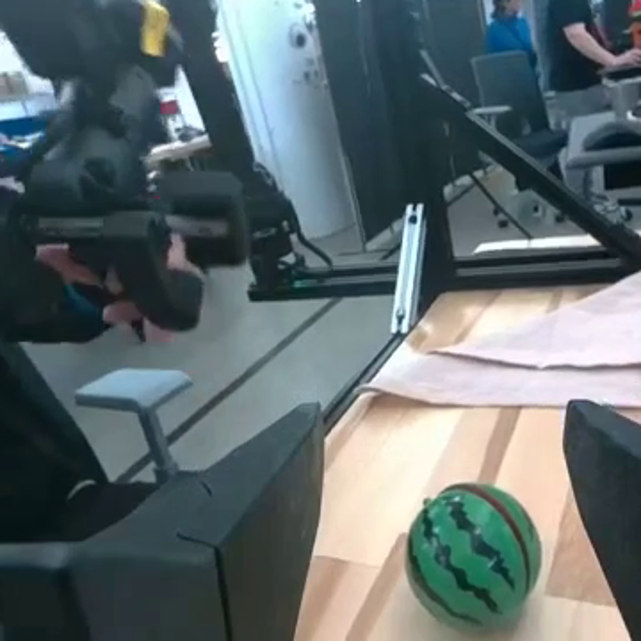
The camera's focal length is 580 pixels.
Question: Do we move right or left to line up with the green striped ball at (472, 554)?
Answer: Right, that's it.

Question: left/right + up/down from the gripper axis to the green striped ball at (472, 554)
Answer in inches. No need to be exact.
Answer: The gripper should go 1 inch right and 5 inches down.

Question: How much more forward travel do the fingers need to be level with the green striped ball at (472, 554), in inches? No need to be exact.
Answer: Estimated 4 inches.

